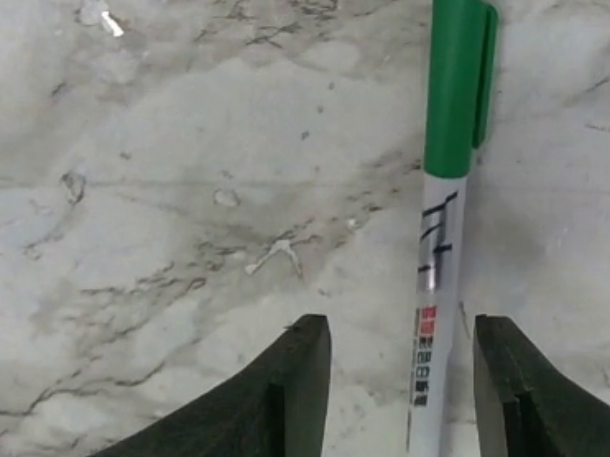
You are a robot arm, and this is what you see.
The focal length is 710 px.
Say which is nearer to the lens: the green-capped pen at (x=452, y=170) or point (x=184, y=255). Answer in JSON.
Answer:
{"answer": "green-capped pen at (x=452, y=170)"}
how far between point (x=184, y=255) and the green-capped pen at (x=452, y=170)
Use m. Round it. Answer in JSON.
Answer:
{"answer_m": 0.08}
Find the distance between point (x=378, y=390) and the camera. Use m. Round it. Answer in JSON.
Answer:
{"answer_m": 0.20}
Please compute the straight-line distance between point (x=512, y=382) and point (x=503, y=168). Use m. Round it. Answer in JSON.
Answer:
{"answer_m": 0.08}
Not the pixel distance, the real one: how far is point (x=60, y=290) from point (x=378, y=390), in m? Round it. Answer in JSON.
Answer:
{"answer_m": 0.09}
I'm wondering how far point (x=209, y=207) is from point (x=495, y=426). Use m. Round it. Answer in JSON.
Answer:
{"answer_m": 0.11}
